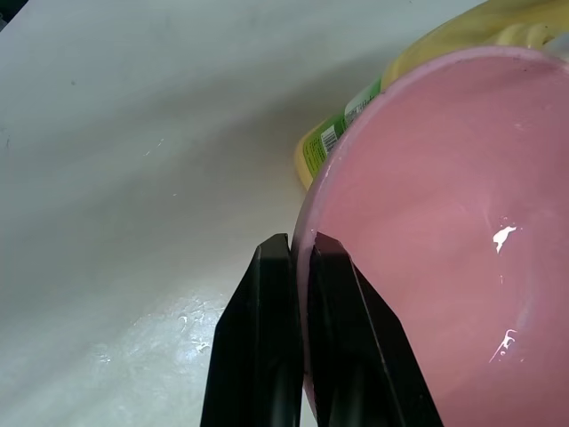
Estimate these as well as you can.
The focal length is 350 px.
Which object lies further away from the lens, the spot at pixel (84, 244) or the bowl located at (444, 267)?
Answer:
the spot at pixel (84, 244)
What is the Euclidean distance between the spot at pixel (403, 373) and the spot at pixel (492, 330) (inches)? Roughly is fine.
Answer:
approx. 5 in
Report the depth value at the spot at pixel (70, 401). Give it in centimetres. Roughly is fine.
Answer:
approx. 22 cm
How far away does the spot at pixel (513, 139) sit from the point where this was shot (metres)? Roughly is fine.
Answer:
approx. 0.13 m
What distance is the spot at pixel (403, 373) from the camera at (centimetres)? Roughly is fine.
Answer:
approx. 6 cm
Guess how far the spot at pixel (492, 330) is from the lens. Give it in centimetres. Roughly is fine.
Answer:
approx. 15 cm
